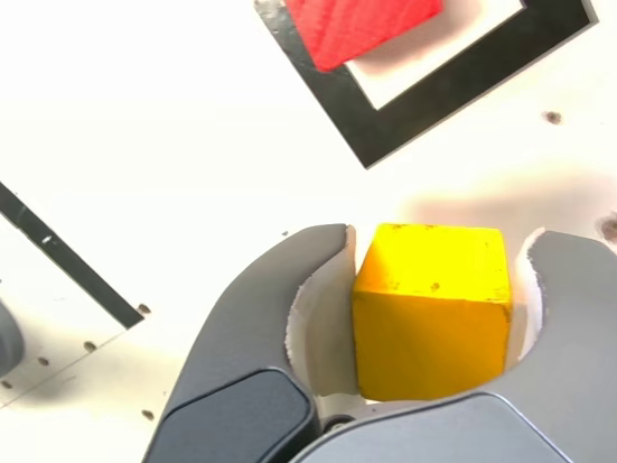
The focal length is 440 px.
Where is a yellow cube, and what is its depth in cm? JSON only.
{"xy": [433, 320], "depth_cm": 10.7}
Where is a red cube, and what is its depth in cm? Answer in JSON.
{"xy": [356, 25], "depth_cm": 12.4}
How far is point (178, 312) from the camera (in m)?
0.257
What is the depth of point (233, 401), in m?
0.069
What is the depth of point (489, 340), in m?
0.105
